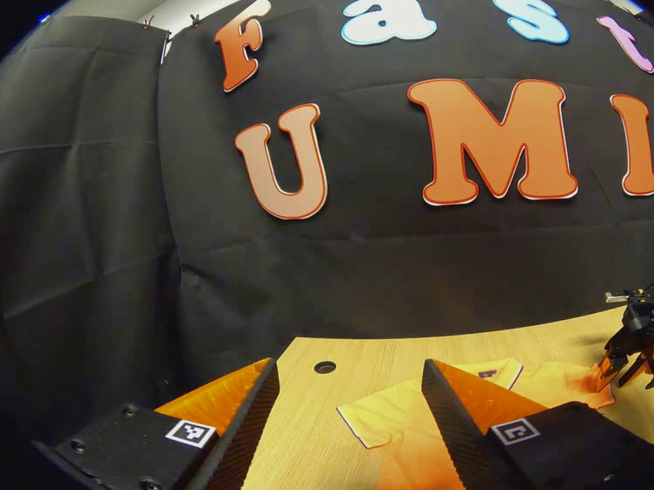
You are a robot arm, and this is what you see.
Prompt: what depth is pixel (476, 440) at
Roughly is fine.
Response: Approximately 62 millimeters.

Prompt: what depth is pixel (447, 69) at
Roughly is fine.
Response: Approximately 429 millimeters.

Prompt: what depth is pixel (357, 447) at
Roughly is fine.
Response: Approximately 351 millimeters.

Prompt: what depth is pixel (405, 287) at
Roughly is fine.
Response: Approximately 615 millimeters.

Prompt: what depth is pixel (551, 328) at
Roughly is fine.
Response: Approximately 515 millimeters.

